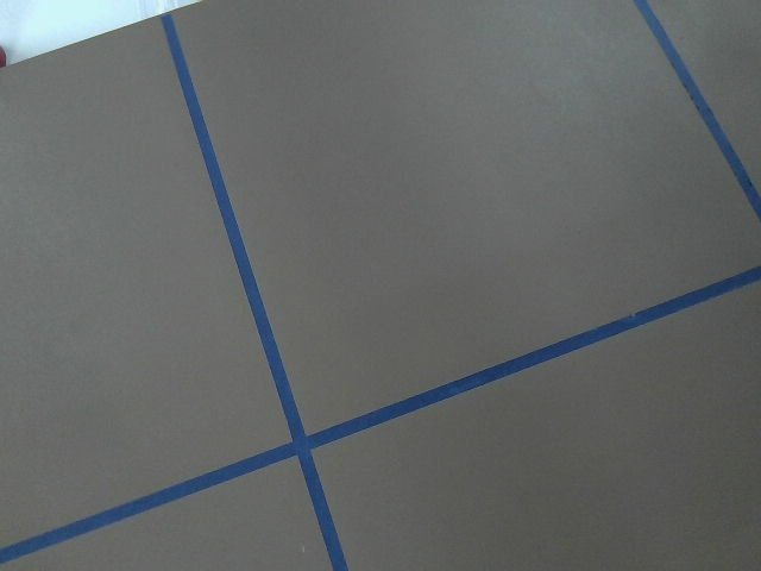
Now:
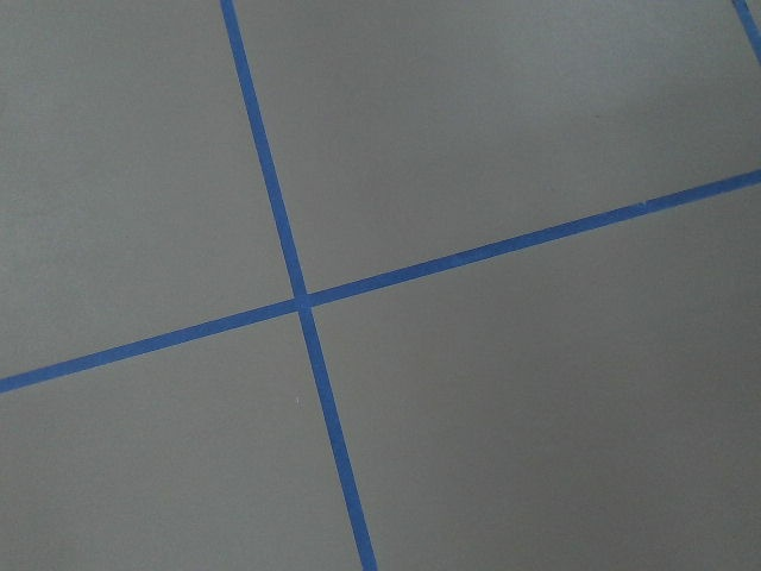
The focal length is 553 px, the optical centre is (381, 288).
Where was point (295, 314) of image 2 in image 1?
[295, 458]
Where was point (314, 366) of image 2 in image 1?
[318, 512]
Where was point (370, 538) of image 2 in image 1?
out of view
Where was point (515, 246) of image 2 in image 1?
[510, 370]
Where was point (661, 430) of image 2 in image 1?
[676, 551]
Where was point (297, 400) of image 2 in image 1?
[303, 549]
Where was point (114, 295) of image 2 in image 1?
[111, 452]
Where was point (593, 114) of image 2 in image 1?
[574, 230]
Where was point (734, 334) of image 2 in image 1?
[737, 445]
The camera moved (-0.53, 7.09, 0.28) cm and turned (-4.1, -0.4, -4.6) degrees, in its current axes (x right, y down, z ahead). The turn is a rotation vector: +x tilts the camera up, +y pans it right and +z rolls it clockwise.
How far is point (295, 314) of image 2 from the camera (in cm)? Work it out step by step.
Same point in image 1: (295, 458)
Lens distortion: small
Without the rotation = (295, 458) rotated by (4.1, 0.4, 4.6) degrees = (289, 408)
Disparity in y = 408 − 314 = 94 px
Pixels from centre = 408 − 288 = 120 px
Depth = (focal length × move down − pixels from centre × move ahead) ÷ disparity = (553 × 7.09 − 120 × 0.28) ÷ 94 = (3920.77 − 33.6) ÷ 94 = 3887.17 ÷ 94 = 41.4 cm
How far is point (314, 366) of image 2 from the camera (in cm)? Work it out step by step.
Same point in image 1: (318, 512)
Lens distortion: small
Without the rotation = (318, 512) rotated by (4.1, 0.4, 4.6) degrees = (308, 462)
Disparity in y = 462 − 366 = 96 px
Pixels from centre = 462 − 288 = 174 px
Depth = (focal length × move down − pixels from centre × move ahead) ÷ disparity = (553 × 7.09 − 174 × 0.28) ÷ 96 = (3920.77 − 48.72) ÷ 96 = 3872.05 ÷ 96 = 40.3 cm
